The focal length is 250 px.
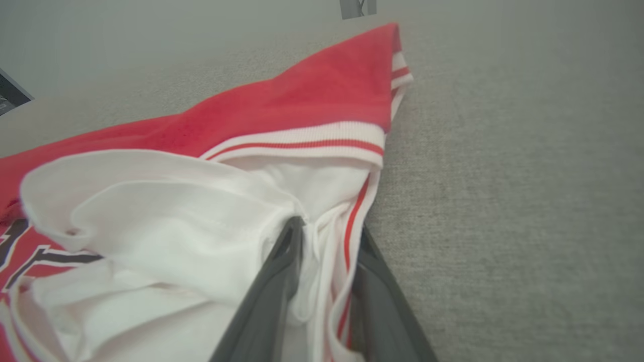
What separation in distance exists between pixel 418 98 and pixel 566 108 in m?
0.07

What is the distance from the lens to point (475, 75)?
5.44 inches

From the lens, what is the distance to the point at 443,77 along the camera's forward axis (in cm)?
14.2

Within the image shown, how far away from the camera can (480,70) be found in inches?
5.49

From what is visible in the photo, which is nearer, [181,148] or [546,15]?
[181,148]

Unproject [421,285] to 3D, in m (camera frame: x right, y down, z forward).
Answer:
(0.031, 0.032, 0.078)

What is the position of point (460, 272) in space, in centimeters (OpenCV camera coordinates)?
(4.4, 2.8, 7.7)

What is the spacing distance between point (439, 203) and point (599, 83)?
11.2 centimetres

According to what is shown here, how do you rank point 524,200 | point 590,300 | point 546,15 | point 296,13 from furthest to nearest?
point 296,13 → point 546,15 → point 524,200 → point 590,300

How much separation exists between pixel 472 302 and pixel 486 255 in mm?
16

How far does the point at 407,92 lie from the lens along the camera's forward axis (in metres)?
0.14

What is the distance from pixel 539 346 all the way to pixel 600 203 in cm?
5.5

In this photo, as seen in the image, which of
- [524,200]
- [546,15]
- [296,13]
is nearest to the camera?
[524,200]

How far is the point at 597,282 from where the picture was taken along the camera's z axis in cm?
6.8

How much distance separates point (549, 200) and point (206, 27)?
2.145ft

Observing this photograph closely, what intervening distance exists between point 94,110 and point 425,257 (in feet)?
0.99

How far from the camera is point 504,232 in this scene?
0.08 meters

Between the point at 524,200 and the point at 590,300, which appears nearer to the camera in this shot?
the point at 590,300

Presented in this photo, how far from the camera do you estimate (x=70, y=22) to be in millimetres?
551

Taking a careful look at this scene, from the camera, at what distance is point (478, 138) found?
10.8 cm

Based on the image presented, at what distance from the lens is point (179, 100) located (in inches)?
7.74

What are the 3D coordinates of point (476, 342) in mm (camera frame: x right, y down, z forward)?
(42, 44, 67)

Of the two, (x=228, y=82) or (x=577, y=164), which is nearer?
(x=577, y=164)
